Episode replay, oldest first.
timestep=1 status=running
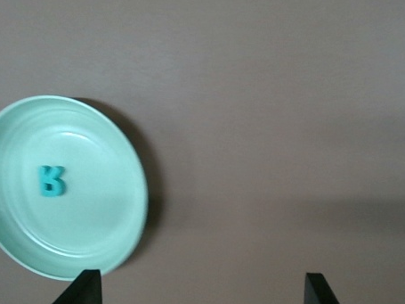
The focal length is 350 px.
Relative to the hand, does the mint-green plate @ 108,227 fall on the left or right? left
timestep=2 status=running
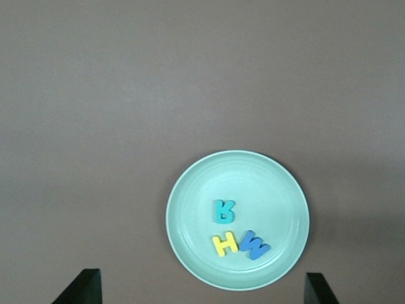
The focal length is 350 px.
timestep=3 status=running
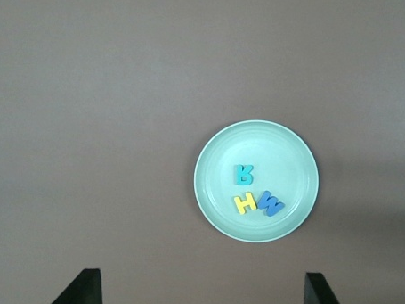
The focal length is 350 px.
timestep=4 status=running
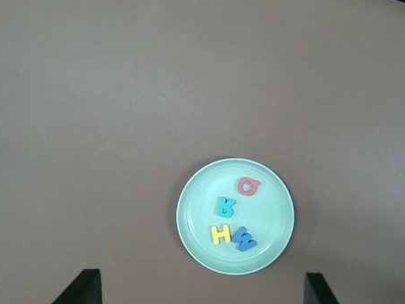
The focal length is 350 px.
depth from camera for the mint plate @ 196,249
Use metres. 0.597
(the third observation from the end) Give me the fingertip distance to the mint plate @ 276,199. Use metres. 0.338
